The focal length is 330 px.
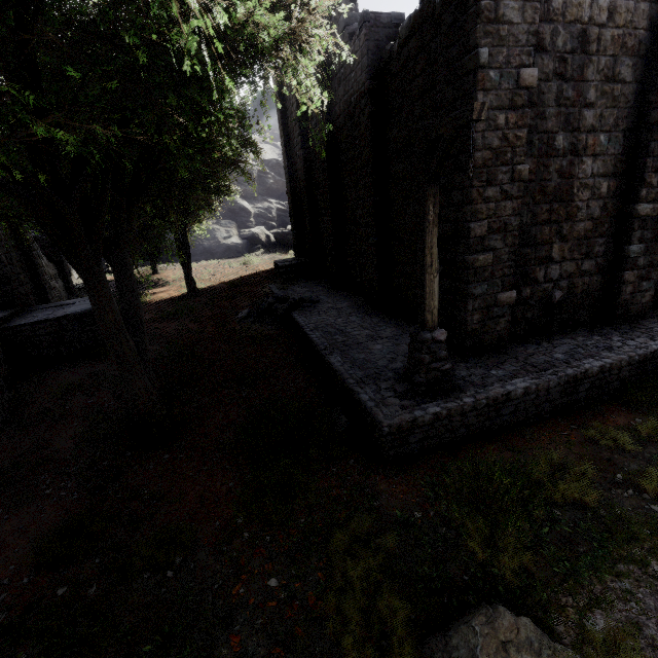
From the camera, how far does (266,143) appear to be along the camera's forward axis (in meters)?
59.6

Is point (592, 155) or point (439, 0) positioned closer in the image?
point (439, 0)

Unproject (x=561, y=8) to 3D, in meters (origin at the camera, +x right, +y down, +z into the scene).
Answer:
(4.52, -6.21, 6.38)

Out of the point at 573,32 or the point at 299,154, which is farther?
the point at 299,154

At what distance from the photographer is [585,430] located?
20.6 ft

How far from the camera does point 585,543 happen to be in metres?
4.24

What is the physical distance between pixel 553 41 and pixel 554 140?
1776mm

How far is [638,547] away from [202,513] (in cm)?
591

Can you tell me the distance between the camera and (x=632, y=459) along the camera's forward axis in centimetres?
554

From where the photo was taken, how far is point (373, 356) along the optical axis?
338 inches

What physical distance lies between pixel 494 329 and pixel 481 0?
20.5 feet

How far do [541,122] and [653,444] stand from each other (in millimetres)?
6640

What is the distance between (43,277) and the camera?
568 inches

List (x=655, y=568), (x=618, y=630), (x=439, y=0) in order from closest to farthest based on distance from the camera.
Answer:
(x=618, y=630) → (x=655, y=568) → (x=439, y=0)

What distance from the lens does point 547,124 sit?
23.1 ft

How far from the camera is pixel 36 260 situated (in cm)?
1408

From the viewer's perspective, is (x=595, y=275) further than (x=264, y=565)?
Yes

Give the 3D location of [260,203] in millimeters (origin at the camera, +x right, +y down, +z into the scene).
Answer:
(-7423, -13674, 35719)

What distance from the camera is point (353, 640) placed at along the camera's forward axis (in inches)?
129

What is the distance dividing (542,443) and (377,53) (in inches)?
448

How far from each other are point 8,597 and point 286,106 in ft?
83.5

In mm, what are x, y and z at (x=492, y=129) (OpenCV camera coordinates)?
(3193, -3894, 6406)

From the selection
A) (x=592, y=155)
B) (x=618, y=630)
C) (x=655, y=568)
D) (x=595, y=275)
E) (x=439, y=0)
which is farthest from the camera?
(x=595, y=275)
